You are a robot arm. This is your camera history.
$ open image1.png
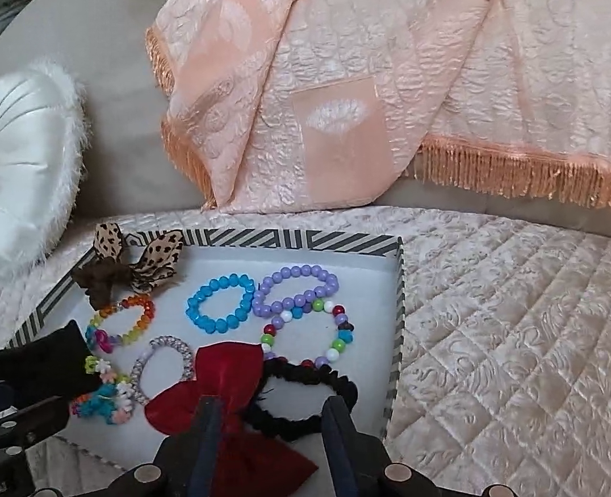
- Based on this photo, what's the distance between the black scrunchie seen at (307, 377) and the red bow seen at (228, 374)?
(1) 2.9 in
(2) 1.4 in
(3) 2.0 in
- 3
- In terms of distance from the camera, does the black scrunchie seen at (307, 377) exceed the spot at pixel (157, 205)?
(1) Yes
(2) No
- 2
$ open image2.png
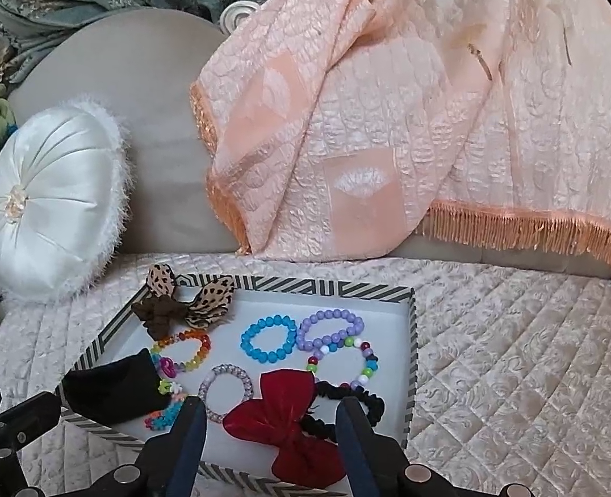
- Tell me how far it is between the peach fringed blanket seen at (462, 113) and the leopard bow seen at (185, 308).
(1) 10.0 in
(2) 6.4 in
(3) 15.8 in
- 3
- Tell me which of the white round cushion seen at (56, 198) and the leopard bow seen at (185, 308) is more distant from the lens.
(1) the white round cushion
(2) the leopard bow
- 1
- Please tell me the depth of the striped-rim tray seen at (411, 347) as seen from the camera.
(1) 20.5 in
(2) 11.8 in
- 2
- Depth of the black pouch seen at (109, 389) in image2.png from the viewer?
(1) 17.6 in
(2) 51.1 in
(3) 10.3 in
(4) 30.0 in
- 3
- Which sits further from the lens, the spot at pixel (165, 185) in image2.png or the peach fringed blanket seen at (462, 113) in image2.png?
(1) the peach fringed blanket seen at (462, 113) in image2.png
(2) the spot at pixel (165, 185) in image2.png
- 2
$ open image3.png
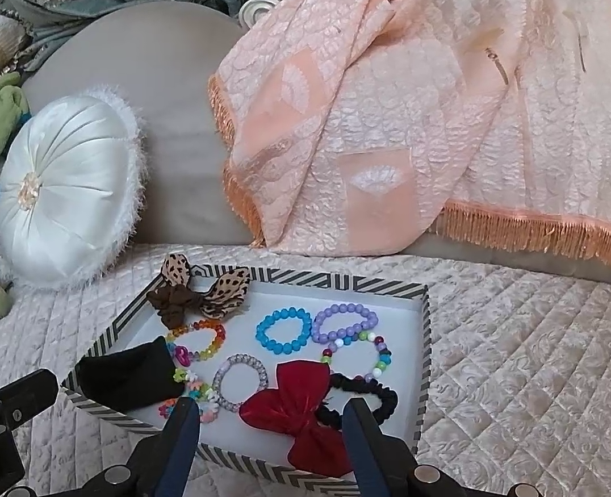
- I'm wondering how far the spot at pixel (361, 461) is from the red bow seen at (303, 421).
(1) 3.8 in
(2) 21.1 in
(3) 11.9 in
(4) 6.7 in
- 4
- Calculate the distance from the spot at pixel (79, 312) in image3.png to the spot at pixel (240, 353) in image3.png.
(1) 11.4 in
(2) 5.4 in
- 1
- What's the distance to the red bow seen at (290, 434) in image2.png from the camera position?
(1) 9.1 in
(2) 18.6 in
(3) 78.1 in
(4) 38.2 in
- 1
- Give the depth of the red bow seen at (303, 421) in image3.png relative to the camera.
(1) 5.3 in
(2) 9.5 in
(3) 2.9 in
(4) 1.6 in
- 2
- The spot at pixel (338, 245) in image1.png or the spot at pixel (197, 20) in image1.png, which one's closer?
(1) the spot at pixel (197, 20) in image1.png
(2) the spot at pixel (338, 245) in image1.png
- 2
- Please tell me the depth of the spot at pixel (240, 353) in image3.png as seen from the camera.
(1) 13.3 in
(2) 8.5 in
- 1
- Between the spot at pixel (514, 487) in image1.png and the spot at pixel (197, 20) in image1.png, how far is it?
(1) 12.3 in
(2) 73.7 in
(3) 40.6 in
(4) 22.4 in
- 4
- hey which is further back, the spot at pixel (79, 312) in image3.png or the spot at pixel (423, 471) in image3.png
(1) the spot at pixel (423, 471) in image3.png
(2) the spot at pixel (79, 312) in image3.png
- 2
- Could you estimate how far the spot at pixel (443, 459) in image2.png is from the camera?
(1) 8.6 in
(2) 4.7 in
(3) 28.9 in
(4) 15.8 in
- 1
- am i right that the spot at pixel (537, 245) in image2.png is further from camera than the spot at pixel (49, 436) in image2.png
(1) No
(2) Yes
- 2
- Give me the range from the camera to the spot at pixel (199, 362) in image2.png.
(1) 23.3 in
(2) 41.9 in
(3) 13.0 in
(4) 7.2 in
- 3
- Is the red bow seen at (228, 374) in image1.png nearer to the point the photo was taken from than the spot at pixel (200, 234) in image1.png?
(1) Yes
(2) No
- 1
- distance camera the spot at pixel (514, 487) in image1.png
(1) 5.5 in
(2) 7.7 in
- 1
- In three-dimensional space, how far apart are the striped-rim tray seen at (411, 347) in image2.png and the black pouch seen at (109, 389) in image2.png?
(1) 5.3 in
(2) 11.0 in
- 2
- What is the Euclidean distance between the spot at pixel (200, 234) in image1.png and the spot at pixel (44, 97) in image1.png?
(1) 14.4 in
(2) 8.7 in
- 1
